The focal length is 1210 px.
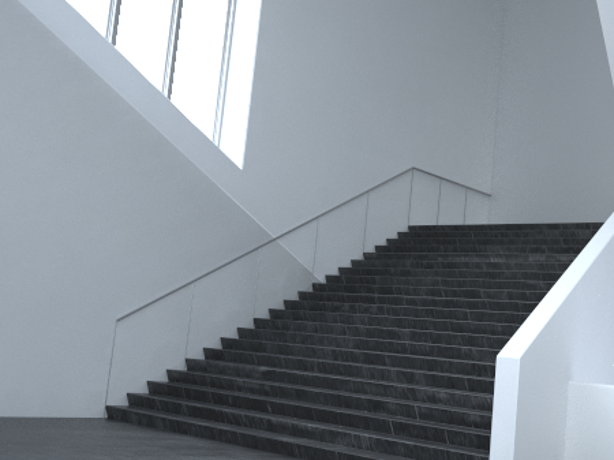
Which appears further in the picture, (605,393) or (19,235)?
(19,235)

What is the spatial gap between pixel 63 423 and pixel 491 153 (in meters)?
13.5

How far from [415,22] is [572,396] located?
1158cm

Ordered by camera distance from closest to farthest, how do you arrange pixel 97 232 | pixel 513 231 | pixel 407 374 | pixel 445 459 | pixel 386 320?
pixel 445 459 → pixel 407 374 → pixel 97 232 → pixel 386 320 → pixel 513 231

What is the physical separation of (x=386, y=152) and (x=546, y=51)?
5.11 m

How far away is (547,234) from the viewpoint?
19.7 m

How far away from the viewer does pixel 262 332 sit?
59.1ft

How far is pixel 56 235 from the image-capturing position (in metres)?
15.4

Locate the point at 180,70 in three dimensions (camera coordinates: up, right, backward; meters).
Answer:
(2.40, -1.90, -18.13)

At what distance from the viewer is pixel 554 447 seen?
12.3m

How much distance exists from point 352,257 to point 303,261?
4.92 feet

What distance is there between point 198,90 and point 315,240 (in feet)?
11.1

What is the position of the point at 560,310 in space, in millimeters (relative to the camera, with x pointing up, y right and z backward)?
(-808, 2560, -12304)

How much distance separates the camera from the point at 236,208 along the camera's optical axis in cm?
1839

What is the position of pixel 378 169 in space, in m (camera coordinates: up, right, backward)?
(1.08, 1.29, -21.76)

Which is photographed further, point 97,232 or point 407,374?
point 97,232

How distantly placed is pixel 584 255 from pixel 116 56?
6692mm

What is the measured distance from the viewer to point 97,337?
16.1 m

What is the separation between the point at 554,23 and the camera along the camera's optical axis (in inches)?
976

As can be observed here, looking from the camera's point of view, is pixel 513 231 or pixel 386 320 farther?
pixel 513 231

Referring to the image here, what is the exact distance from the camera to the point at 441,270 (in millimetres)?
18875

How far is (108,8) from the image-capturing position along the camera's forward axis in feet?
54.9

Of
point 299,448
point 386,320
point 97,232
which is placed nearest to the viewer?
point 299,448
